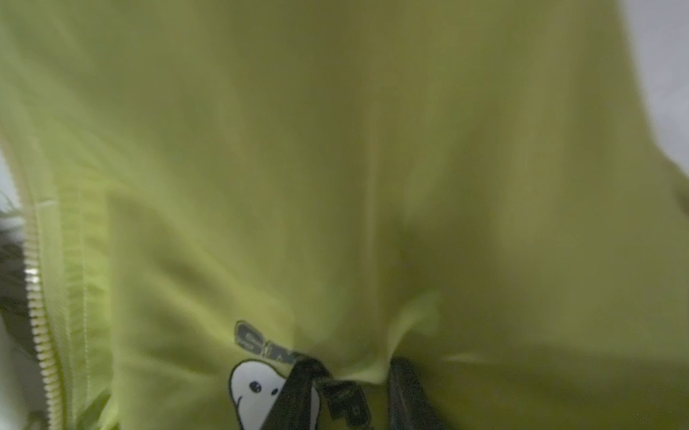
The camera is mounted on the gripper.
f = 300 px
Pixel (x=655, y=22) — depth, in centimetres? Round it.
about 7cm
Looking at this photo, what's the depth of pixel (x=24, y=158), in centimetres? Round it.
about 9cm
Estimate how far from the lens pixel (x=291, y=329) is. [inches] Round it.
about 4in
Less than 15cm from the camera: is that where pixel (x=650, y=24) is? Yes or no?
yes
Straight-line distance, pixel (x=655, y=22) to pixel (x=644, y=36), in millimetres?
about 3mm
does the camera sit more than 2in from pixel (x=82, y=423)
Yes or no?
yes
